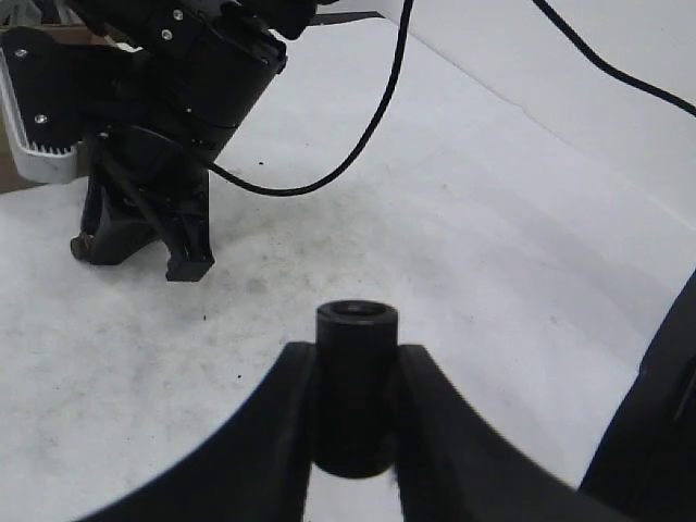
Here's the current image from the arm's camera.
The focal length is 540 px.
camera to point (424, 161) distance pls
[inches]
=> 24.1
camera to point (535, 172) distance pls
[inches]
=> 26.9
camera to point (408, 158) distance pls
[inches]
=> 23.8
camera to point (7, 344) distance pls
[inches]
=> 12.1
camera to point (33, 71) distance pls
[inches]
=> 9.7
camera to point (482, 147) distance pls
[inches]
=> 27.0
